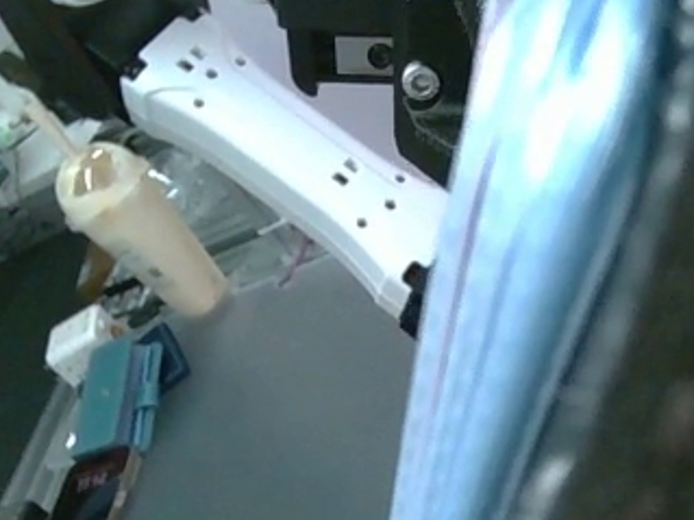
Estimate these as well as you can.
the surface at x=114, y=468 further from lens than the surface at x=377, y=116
yes

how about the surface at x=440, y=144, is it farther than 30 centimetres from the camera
no

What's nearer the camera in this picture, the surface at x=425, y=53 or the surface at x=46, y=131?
the surface at x=425, y=53

